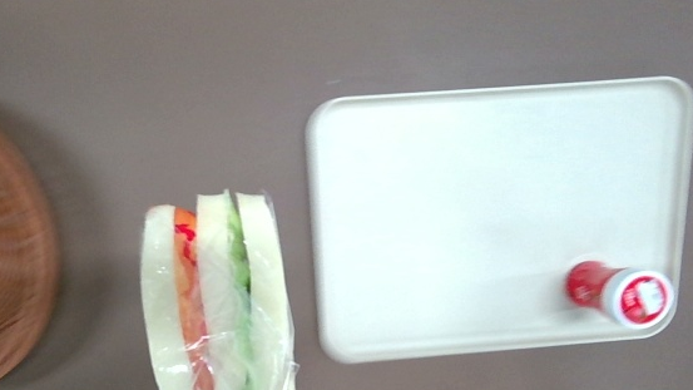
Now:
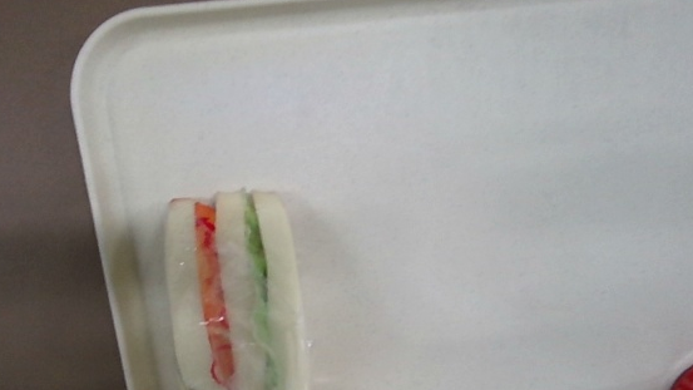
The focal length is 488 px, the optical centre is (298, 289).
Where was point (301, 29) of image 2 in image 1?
[406, 105]
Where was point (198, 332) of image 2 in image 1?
moved
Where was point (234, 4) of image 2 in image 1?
[379, 94]
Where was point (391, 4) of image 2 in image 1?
[444, 96]
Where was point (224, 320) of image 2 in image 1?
moved
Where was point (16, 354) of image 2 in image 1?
hidden
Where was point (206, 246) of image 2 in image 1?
moved
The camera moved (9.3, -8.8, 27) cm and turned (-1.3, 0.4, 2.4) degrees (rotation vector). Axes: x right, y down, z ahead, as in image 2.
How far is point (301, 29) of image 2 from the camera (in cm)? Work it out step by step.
In image 1: (406, 105)
Lens distortion: small
Without the rotation = (406, 105) rotated by (1.3, -0.4, -2.4) degrees = (395, 88)
Disparity in x = 395 - 301 = 94 px
Pixels from centre = 395 - 298 = 97 px
Depth = (focal length × move right - pixels from centre × move ahead) / disparity = (488 × 9.3 - 97 × 27) / 94 = (4538.4 - 2619) / 94 = 1919.4 / 94 = 20.4 cm
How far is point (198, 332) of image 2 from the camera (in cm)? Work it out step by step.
In image 1: it moved, so can't triangulate
Depth ≈ 15.7 cm
